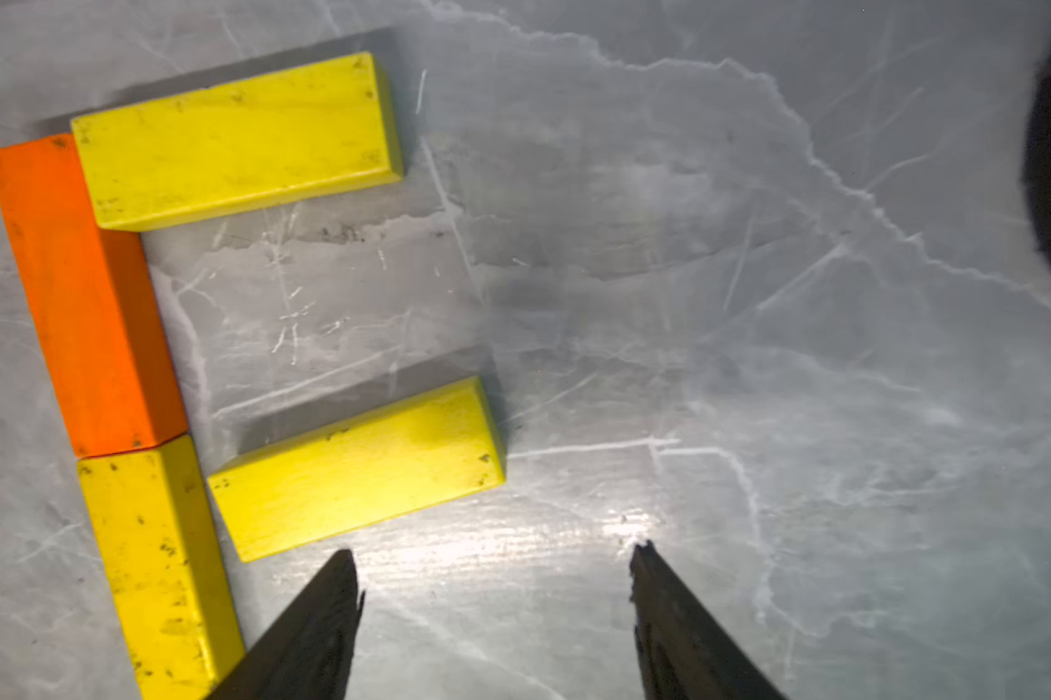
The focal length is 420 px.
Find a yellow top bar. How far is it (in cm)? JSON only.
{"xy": [237, 141], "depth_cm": 11.6}
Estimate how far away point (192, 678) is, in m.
0.14
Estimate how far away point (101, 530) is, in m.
0.14
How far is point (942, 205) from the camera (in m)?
0.12
